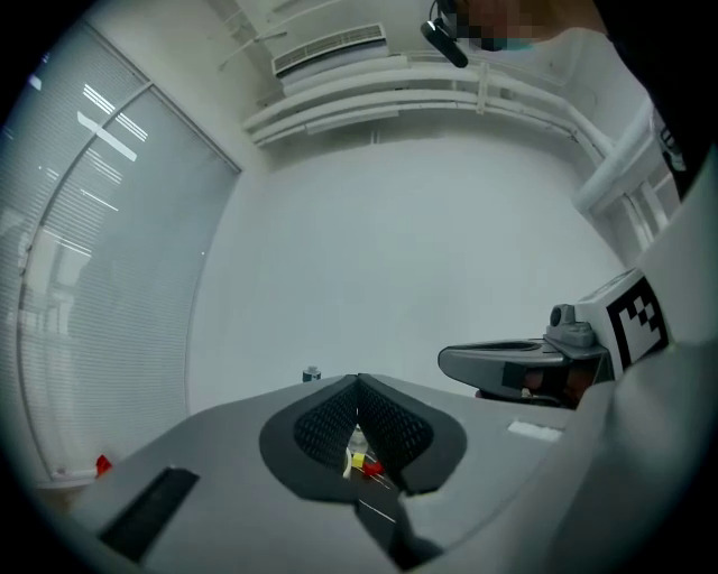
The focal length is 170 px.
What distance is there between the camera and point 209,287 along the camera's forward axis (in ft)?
3.256

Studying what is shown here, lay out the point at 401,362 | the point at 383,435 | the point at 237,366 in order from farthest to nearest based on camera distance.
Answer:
the point at 237,366 → the point at 401,362 → the point at 383,435

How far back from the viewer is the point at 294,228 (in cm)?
115.3

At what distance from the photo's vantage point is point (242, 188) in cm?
119.1

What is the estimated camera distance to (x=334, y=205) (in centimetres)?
111.3

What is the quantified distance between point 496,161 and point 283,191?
1.758 meters

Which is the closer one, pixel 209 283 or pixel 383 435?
pixel 383 435

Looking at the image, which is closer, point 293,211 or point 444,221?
point 444,221

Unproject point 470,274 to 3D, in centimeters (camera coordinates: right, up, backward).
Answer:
(57.7, 7.1, -78.4)

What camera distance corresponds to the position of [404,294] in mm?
853

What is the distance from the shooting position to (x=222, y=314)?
3.574ft

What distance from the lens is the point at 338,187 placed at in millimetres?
1155

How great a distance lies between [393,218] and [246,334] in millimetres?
1231

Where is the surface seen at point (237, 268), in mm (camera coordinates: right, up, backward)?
(-997, 159, -1216)

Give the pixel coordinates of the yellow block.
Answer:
[356, 459]

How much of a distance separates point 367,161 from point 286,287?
3.731 feet

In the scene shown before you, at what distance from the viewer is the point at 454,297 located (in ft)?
2.558
